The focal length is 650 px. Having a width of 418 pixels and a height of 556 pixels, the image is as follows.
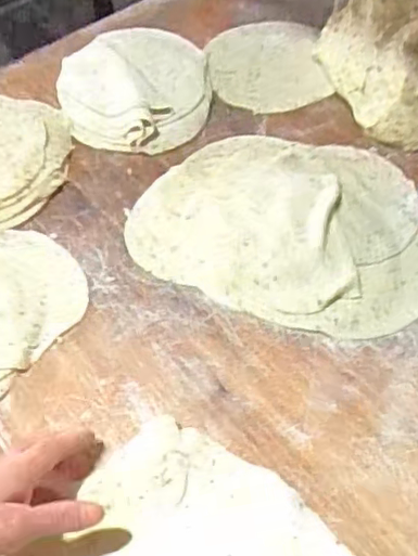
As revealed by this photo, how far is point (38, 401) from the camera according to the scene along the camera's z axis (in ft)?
1.633

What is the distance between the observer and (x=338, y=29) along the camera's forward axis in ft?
2.412

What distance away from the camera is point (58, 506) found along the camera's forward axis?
377mm

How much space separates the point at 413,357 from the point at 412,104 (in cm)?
26.5

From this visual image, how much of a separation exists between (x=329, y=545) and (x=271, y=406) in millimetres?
116

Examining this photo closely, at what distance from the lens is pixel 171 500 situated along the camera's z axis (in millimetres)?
442

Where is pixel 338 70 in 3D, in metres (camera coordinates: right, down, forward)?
(0.129, -0.205, 0.725)

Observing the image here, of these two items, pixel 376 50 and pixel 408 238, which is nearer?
pixel 408 238

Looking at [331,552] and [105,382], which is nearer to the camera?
[331,552]

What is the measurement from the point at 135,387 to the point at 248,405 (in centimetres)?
9.0

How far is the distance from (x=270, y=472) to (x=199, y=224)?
0.242m

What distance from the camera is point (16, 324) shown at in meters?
0.527

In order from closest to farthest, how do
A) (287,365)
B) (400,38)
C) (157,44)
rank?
1. (287,365)
2. (400,38)
3. (157,44)

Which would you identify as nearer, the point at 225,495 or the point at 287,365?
the point at 225,495

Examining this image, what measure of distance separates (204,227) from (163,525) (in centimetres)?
27.6

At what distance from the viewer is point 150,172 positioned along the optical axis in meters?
0.663

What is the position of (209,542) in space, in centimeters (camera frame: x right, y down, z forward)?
(0.1, 18.0, 42.2)

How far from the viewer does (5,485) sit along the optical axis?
365 mm

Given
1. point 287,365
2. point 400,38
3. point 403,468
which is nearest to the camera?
point 403,468

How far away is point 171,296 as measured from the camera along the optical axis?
56.7 centimetres

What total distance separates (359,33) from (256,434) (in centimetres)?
43.5

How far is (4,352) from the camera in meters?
0.512

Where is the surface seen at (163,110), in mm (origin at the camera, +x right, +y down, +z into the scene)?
(-47, -162, 683)
